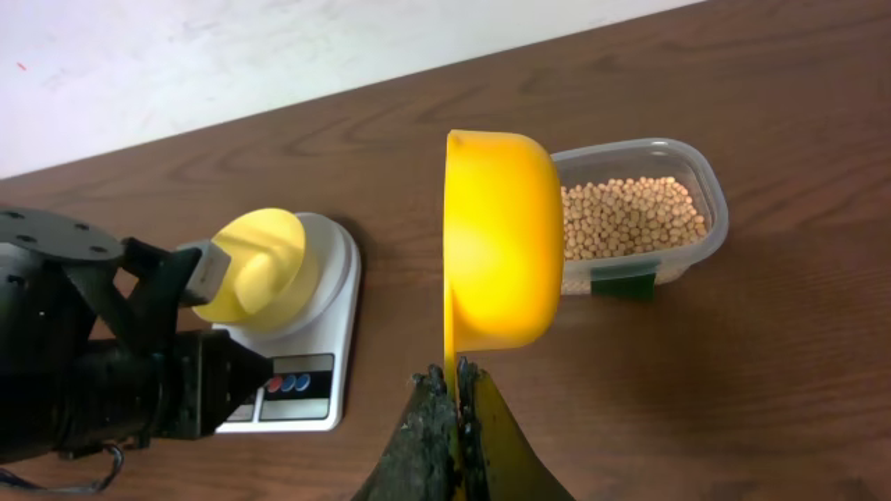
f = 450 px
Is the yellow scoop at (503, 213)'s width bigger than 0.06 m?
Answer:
no
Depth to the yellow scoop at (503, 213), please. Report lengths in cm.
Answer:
roughly 10 cm
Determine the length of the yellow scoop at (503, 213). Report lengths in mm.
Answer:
roughly 52 mm
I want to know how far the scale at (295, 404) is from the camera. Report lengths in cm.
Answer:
roughly 38 cm
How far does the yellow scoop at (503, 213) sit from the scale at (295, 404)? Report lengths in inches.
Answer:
roughly 14 in
